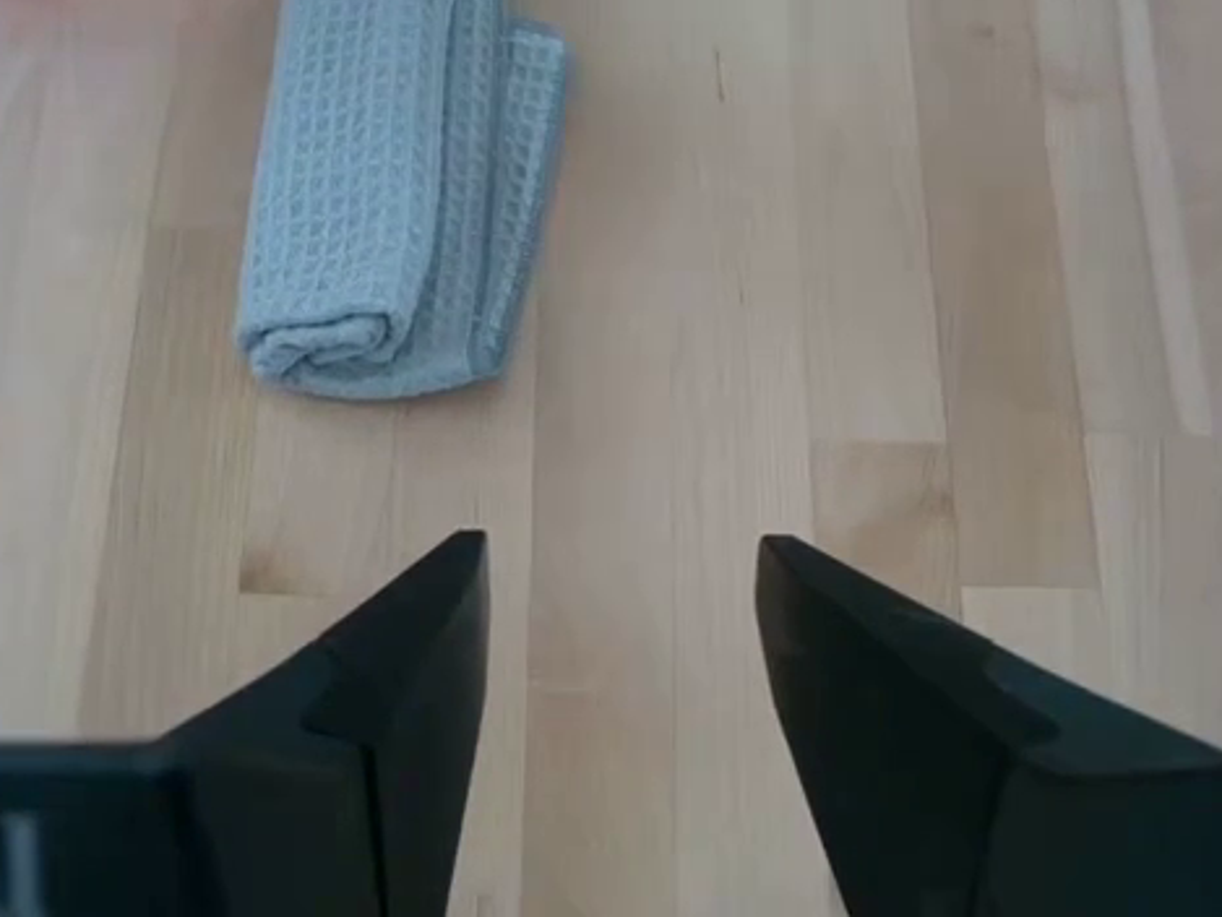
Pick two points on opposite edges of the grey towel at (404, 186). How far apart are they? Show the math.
Physical span ≈ 9.5 cm
Opposite edges: (260, 165), (543, 207)
Span in pixels = √((543 - 260)² + (207 - 165)²) = 286 px
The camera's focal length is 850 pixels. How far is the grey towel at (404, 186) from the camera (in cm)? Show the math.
Distance from the camera = focal length × physical span / span in pixels = 850 × 9.5 / 286 = 28.2 cm
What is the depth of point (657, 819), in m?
0.26
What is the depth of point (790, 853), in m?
0.25
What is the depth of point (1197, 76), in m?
0.32
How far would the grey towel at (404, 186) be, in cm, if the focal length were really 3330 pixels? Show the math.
Distance from the camera = focal length × physical span / span in pixels = 3330 × 9.5 / 286 = 110.6 cm
